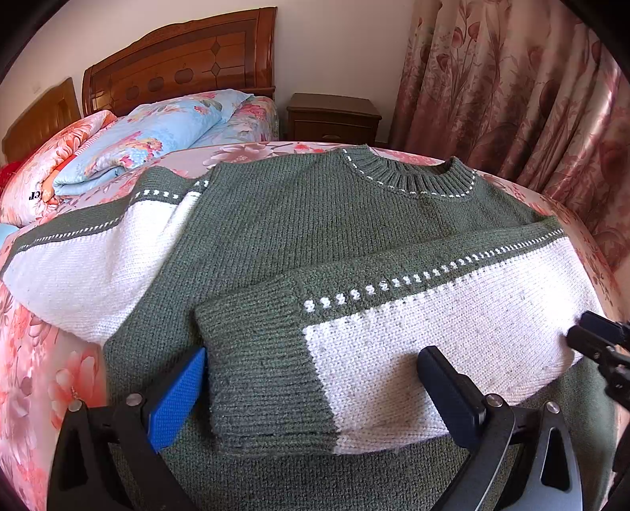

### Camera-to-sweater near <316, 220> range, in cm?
17.7 centimeters.

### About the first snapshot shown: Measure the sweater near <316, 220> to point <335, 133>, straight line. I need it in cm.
114.9 centimeters.

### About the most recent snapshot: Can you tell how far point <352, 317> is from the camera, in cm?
12.4 centimeters.

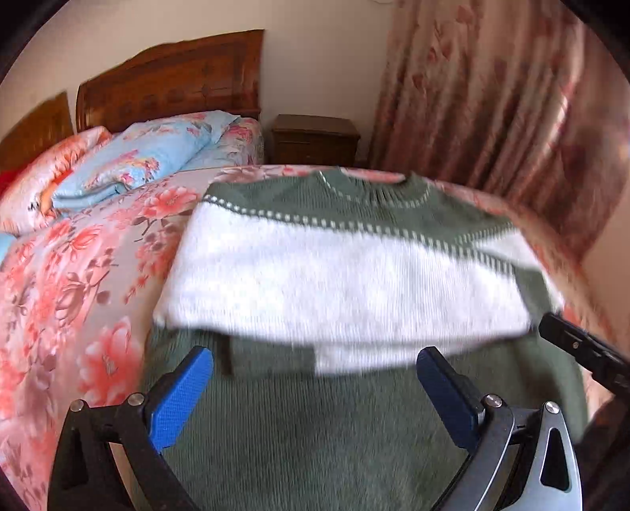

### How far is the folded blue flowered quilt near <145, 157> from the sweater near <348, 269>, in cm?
74.7 centimeters.

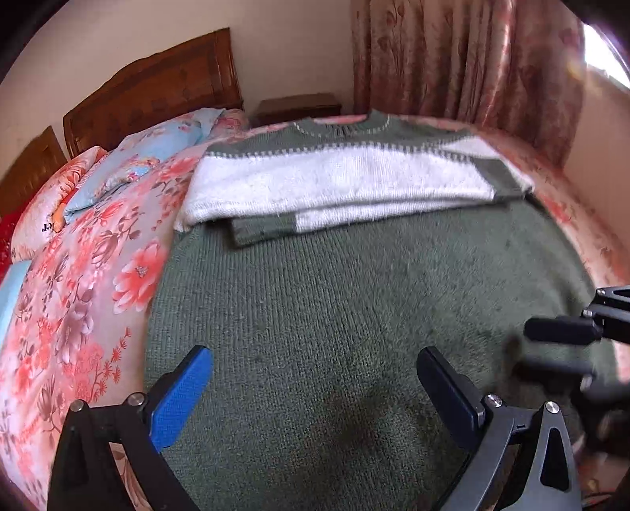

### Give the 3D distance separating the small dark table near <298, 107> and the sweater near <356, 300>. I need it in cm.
133.6 centimeters.

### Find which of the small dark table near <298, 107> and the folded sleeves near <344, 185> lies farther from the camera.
The small dark table.

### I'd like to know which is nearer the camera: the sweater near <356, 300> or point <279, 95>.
The sweater near <356, 300>.

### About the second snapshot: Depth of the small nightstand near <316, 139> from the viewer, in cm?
119.8 centimeters.

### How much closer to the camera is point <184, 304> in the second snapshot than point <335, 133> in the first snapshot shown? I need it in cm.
100.3 centimeters.

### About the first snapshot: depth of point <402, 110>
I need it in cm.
110.0 centimeters.

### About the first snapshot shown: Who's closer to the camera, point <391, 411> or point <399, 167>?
Point <391, 411>.

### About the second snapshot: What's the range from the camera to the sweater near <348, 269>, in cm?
18.7 centimeters.

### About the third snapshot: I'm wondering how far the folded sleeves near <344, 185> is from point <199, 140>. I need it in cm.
104.3 centimeters.

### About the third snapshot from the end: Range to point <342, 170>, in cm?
21.8 centimeters.

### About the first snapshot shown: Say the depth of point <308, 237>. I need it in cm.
16.5 centimeters.

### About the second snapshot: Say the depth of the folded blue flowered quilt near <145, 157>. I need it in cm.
57.8 centimeters.

